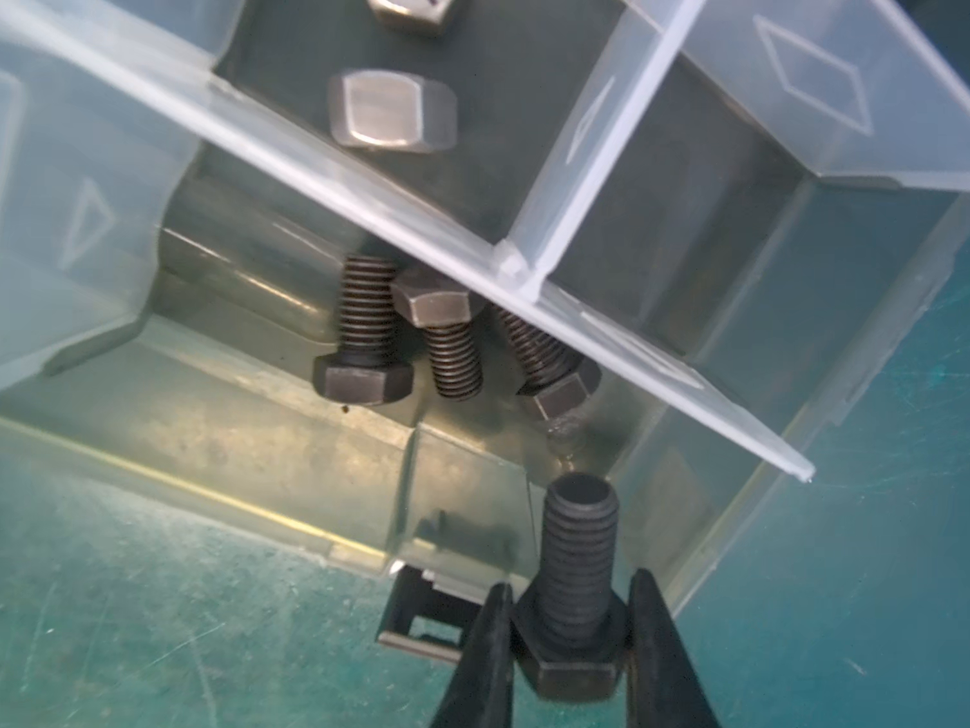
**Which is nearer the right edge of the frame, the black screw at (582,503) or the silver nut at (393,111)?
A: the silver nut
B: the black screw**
B: the black screw

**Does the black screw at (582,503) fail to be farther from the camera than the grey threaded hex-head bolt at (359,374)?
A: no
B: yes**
B: yes

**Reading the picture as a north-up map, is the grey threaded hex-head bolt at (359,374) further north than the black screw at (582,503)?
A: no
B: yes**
B: yes

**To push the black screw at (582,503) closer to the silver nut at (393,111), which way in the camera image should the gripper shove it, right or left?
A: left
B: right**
A: left

